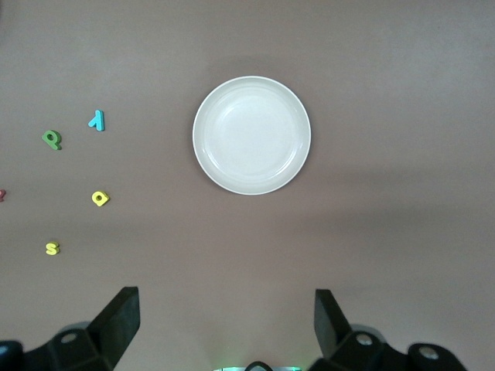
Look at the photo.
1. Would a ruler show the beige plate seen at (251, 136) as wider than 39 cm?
No.
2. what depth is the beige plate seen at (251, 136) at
52.3 cm.
